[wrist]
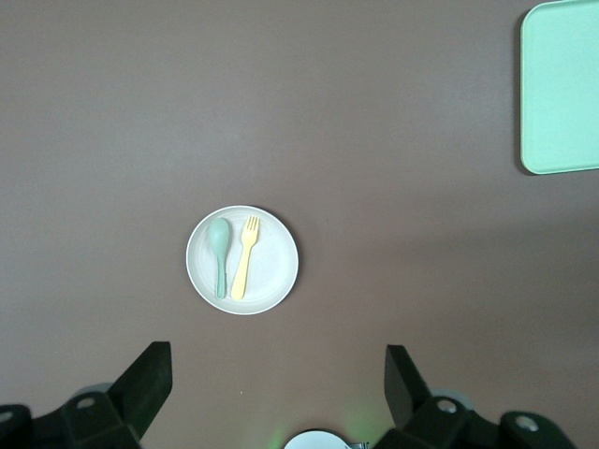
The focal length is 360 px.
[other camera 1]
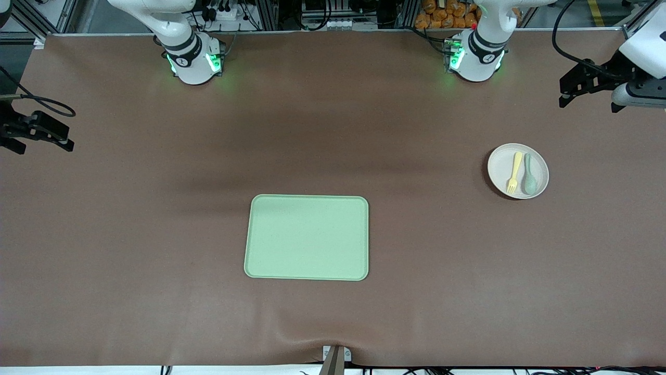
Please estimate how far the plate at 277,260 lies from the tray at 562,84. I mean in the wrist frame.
approx. 55.3 centimeters
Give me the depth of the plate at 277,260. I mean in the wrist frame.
approx. 65.5 centimeters
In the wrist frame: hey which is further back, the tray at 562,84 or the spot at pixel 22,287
the spot at pixel 22,287
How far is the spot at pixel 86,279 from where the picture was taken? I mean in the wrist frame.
approx. 67.5 centimeters
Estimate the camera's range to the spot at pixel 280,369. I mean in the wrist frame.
approx. 69.2 centimeters
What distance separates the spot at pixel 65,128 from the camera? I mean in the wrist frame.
approx. 63.1 centimeters
